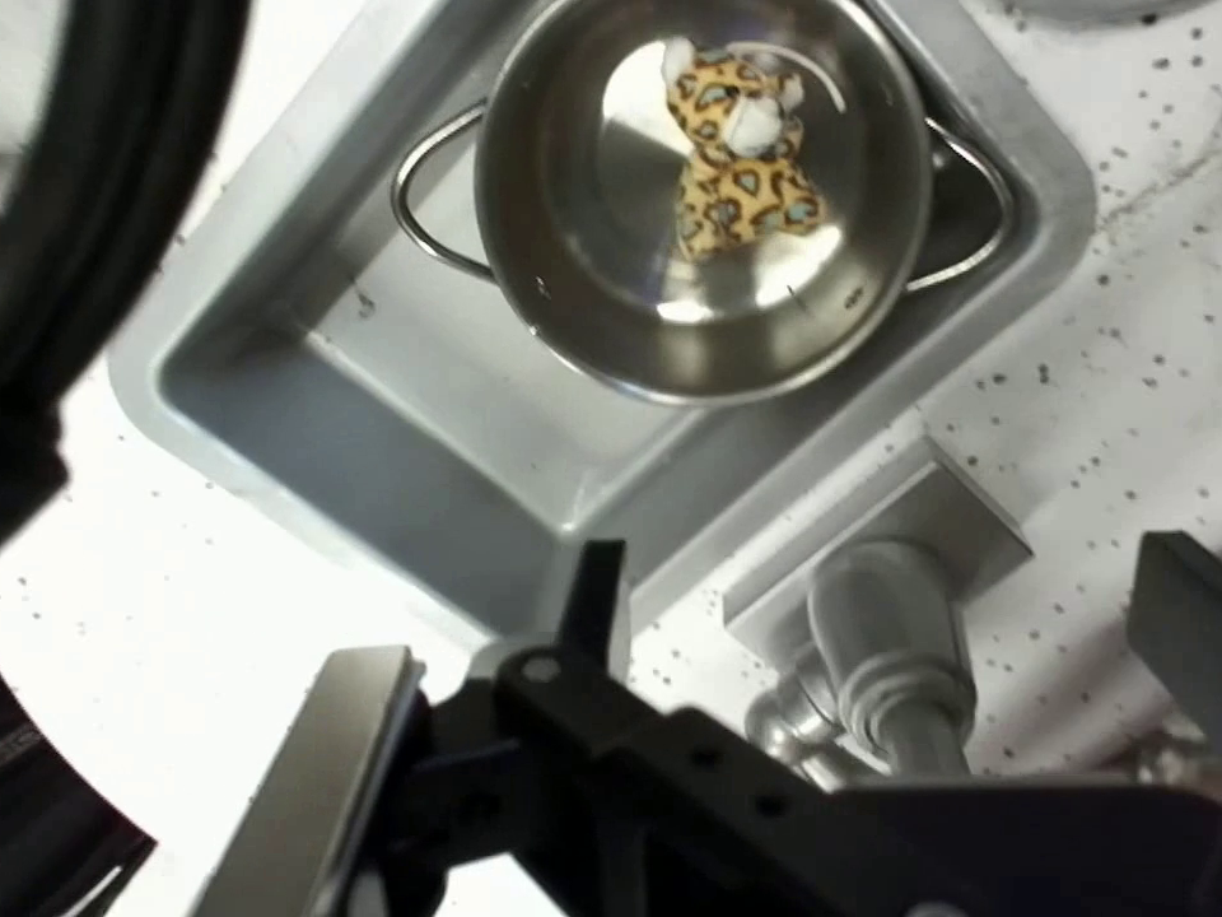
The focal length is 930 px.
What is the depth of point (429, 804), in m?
0.096
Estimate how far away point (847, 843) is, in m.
0.075
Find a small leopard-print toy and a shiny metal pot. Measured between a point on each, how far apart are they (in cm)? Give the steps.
Small leopard-print toy: at (749, 190), depth ≈ 30.0 cm
Shiny metal pot: at (703, 339), depth ≈ 31.2 cm
Difference in the image plane ≈ 4.9 cm
Depth difference = 31.2 − 30.0 = 1.2 cm
Total distance = √(difference in the image plane² + depth difference²) = √(4.9² + 1.2²) = 5.0 cm
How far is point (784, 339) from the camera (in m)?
0.303
